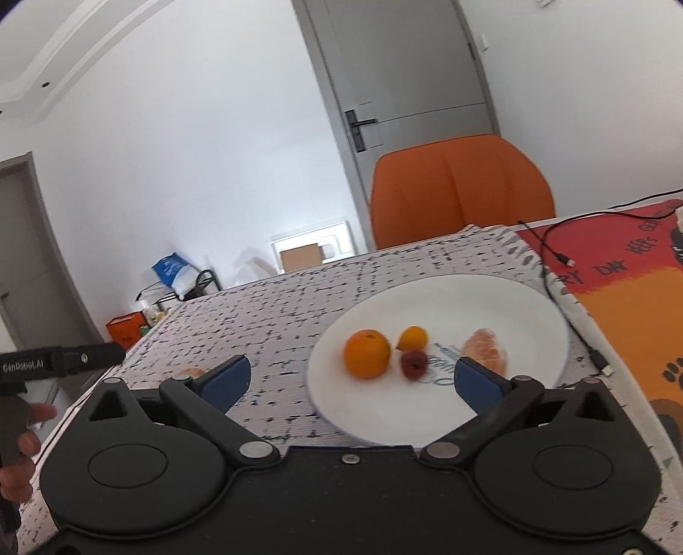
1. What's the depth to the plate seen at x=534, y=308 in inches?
9.2 inches
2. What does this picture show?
A robot gripper faces a table with a patterned cloth and a white plate of fruit, with an orange chair, a grey door and white walls behind it.
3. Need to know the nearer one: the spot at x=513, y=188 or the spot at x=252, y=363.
the spot at x=252, y=363
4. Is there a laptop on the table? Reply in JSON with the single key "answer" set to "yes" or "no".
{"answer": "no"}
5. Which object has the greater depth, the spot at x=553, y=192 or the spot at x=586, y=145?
the spot at x=553, y=192
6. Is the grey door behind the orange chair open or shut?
The grey door behind the orange chair is shut.
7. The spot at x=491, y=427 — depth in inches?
2.4 inches
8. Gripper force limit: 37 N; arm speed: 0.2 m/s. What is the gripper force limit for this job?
The gripper force limit is 37 N.
